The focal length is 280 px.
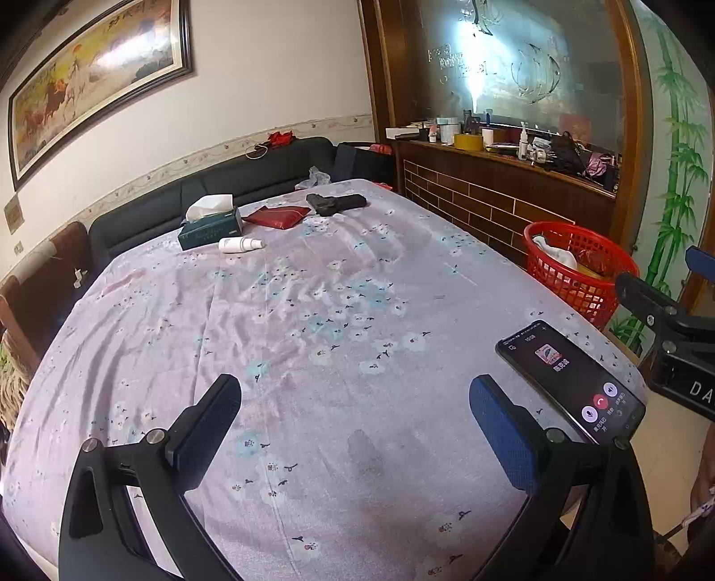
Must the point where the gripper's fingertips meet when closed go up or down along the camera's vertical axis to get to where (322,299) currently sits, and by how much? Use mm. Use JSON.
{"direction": "up", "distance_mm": 32}

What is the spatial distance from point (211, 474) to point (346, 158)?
1470 mm

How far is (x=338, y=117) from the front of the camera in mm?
1580

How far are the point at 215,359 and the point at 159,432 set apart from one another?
8.92 inches

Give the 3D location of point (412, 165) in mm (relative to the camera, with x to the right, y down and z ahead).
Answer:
(267, -634, 1192)

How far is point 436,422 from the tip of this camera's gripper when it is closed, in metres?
0.105

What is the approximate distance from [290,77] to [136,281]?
5.426 feet

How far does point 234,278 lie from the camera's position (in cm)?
40.4

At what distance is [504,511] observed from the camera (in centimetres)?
12.0

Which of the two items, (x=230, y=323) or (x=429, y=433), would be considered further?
(x=230, y=323)

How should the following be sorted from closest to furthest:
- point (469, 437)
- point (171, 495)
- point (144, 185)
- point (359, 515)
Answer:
point (171, 495) < point (359, 515) < point (469, 437) < point (144, 185)

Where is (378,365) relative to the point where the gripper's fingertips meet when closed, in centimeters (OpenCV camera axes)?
(2.0, 2.7, 11.3)

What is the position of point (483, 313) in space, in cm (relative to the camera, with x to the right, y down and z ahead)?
(13.9, 1.7, 27.9)

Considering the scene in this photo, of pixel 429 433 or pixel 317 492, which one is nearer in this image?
pixel 317 492

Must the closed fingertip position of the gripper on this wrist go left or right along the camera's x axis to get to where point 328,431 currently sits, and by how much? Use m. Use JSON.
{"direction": "left", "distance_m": 0.022}

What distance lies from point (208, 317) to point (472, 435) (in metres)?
0.332

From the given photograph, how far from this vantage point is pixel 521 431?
63mm

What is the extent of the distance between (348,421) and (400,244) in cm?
29.4

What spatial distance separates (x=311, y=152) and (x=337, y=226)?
1253 millimetres

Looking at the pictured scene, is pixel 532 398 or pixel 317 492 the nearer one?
pixel 317 492

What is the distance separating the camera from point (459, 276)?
338 millimetres

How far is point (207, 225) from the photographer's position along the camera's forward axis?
510 mm

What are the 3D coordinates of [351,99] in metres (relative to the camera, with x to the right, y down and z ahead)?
(-0.031, -1.363, 1.543)

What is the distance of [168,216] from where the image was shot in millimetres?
1308

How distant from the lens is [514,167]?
24.69 inches

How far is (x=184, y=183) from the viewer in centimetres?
132.1

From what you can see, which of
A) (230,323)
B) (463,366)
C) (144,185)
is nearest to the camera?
(463,366)
